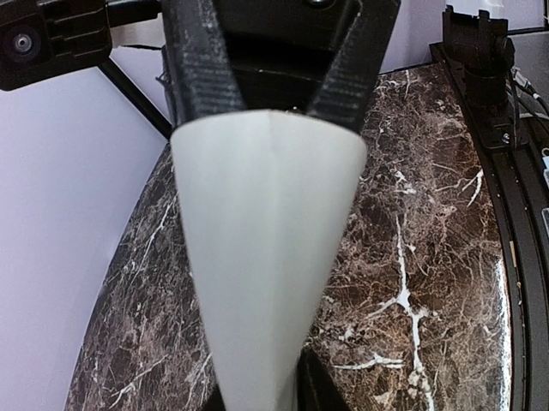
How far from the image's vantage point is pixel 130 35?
0.094 metres

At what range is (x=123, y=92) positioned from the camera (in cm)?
70.3

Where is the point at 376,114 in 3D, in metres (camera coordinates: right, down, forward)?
(0.176, -0.150, 0.439)

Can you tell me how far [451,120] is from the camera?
355 millimetres

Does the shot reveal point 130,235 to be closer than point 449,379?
No

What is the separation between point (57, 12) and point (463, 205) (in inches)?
14.67

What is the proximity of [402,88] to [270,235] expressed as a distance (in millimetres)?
504

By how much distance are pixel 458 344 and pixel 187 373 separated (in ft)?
1.071

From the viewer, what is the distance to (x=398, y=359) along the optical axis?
0.238 meters

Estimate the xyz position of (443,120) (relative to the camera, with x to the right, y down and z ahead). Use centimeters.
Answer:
(25.5, -12.5, 36.3)

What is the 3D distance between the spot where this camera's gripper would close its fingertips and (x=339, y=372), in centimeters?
21.3

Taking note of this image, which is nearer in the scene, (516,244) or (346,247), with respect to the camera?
(516,244)

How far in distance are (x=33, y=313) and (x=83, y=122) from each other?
456 mm

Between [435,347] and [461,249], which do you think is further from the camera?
[461,249]

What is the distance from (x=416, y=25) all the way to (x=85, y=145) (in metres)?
0.775

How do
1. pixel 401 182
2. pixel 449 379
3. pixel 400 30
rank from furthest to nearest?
pixel 400 30
pixel 401 182
pixel 449 379

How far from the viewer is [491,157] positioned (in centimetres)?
29.3

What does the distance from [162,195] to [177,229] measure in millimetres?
141

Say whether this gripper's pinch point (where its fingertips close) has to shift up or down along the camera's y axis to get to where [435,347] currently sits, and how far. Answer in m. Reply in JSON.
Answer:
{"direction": "down", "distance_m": 0.079}

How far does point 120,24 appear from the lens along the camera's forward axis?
0.085 meters

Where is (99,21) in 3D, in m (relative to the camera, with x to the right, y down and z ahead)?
(-0.058, -0.064, 0.076)

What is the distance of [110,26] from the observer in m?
0.083

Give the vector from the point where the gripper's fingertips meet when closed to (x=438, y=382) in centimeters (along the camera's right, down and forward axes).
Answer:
(15.4, 10.7, 11.2)

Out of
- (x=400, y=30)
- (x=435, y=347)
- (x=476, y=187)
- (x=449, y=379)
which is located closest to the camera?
(x=449, y=379)

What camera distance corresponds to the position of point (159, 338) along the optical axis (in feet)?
1.316

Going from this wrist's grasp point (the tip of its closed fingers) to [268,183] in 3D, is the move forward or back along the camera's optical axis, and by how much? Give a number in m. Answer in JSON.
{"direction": "back", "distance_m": 0.050}

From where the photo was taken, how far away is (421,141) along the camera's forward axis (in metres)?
0.364
